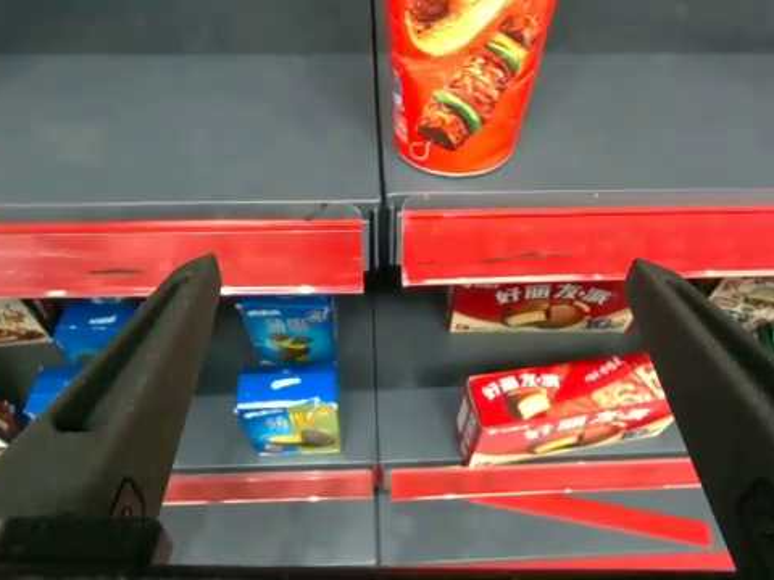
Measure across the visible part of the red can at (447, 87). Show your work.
True size ≈ 6.2 cm
Edge pixels: (395, 87), (531, 87)
Size in the image = 531 - 395 = 136 px
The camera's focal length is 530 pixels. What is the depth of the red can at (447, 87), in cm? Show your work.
Distance = focal length * true size / size in the image = 530 * 6.2 / 136 = 24.2 cm
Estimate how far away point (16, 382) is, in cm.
61.6
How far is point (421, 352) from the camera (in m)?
0.655
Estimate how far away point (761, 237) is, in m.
0.270
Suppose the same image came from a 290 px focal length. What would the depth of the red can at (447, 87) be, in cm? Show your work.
Distance = focal length * true size / size in the image = 290 * 6.2 / 136 = 13.2 cm
